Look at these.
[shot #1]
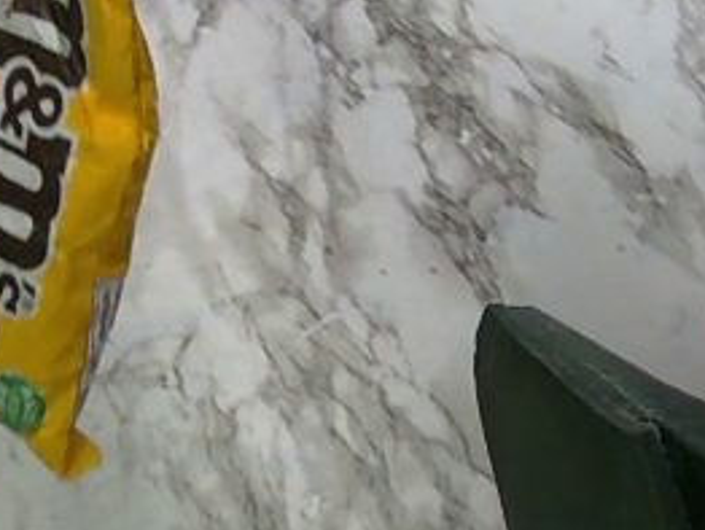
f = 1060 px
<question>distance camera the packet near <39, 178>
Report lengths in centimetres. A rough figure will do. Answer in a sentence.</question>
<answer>The z-distance from the camera to the packet near <39, 178> is 21 centimeters.</answer>
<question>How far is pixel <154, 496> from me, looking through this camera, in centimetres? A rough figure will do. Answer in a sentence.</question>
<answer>Relative to the camera, pixel <154, 496> sits at a depth of 45 centimeters.</answer>
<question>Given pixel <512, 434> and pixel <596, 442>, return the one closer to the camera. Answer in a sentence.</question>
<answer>When pixel <512, 434> and pixel <596, 442> are compared by distance to the camera, the closer is pixel <596, 442>.</answer>
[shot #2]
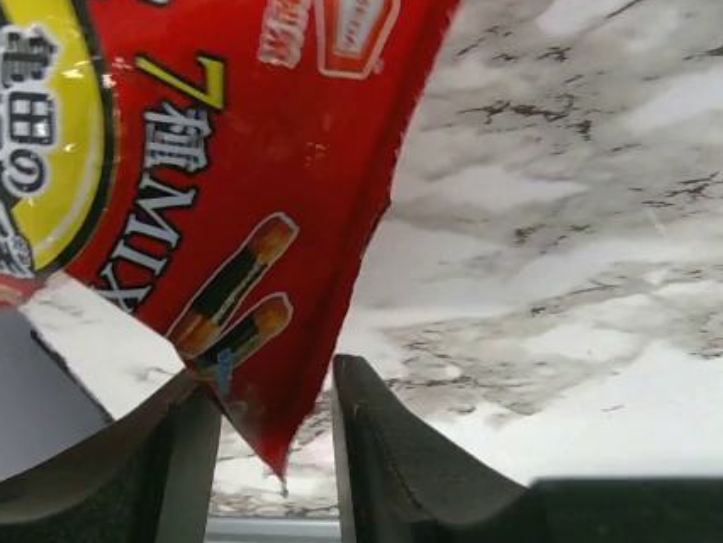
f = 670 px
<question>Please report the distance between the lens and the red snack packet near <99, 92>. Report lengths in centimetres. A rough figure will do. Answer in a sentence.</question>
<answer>In camera coordinates, the red snack packet near <99, 92> has a depth of 8 centimeters.</answer>
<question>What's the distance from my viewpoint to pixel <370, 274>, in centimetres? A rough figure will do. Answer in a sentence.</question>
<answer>Pixel <370, 274> lies at roughly 16 centimeters from the camera.</answer>
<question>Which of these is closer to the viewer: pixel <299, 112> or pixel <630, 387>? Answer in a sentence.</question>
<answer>Comparing how far pixel <299, 112> and pixel <630, 387> are from the camera, the nearer is pixel <299, 112>.</answer>
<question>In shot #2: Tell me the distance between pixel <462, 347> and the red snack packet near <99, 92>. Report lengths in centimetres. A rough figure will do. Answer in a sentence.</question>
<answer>The 3D distance between pixel <462, 347> and the red snack packet near <99, 92> comes to 11 centimeters.</answer>
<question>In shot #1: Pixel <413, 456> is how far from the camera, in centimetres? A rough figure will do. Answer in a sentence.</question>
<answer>The z-distance from the camera to pixel <413, 456> is 46 centimeters.</answer>
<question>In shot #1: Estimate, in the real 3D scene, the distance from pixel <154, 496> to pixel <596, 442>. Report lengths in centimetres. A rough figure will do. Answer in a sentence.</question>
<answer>The straight-line distance between pixel <154, 496> and pixel <596, 442> is 36 centimeters.</answer>
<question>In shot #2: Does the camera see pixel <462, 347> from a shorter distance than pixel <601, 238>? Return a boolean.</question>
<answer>false</answer>
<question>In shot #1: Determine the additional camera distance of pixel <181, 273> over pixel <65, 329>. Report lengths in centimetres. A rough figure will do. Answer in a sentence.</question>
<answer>The front-to-back separation from pixel <65, 329> back to pixel <181, 273> is 27 centimeters.</answer>
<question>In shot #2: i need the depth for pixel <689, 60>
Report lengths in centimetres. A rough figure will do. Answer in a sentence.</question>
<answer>Judging by eye, pixel <689, 60> is 11 centimeters from the camera.</answer>
